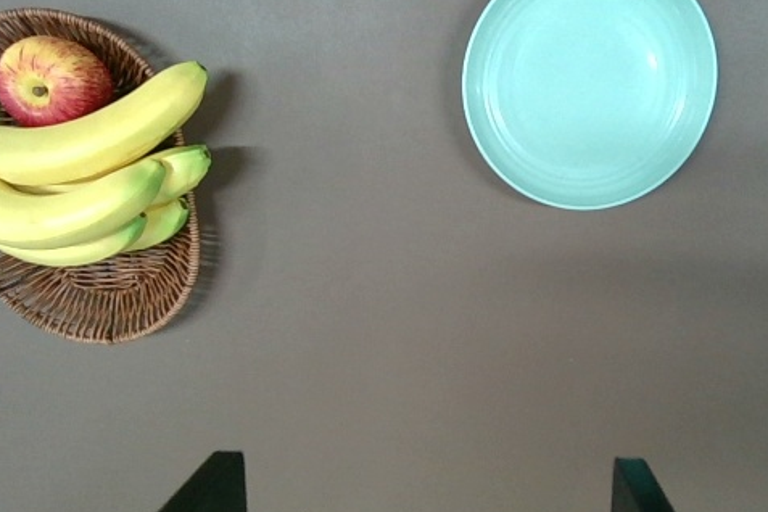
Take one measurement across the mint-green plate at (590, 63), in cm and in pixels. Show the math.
True size: about 19.7 cm
Edges: (462, 78), (715, 78)
Size in the image = 715 - 462 = 253 px
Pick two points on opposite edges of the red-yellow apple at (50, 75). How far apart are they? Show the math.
True size: about 6.3 cm
Edges: (37, 35), (65, 121)
Size in the image = sqrt((65 - 37)^2 + (121 - 35)^2) = 90 px
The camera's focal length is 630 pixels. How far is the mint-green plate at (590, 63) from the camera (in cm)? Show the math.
Depth = focal length * true size / size in the image = 630 * 19.7 / 253 = 49.1 cm
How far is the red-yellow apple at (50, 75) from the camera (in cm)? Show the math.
Depth = focal length * true size / size in the image = 630 * 6.3 / 90 = 44.1 cm
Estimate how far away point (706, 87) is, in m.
0.487
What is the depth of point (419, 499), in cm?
63.1
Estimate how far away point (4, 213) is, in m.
0.446
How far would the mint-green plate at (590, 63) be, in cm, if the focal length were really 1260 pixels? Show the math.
Depth = focal length * true size / size in the image = 1260 * 19.7 / 253 = 98.1 cm
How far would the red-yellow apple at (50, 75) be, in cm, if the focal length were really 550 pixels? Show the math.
Depth = focal length * true size / size in the image = 550 * 6.3 / 90 = 38.5 cm
